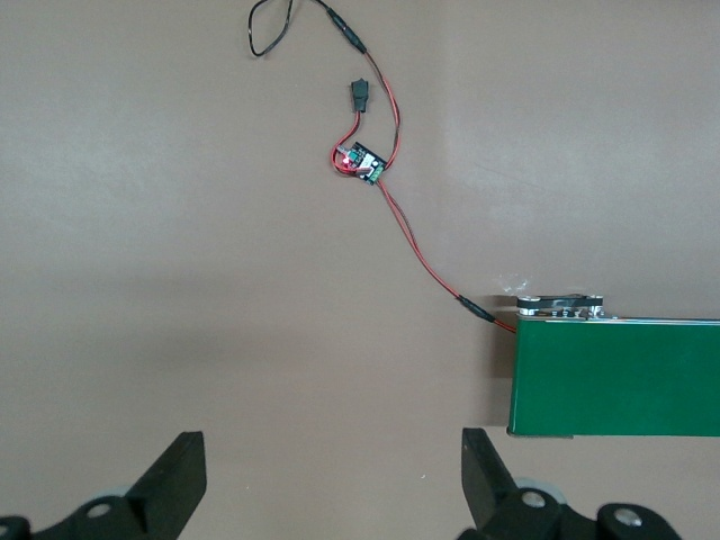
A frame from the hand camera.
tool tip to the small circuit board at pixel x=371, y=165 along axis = 16.1 inches
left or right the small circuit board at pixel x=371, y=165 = Right
